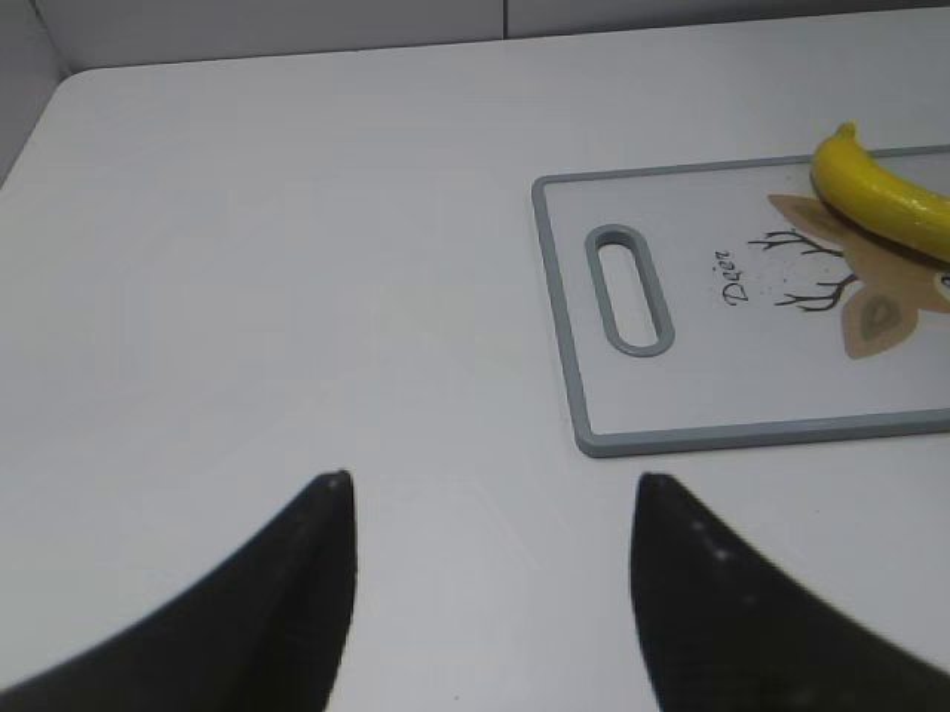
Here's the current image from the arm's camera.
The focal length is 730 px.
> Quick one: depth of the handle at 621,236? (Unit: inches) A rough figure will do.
19
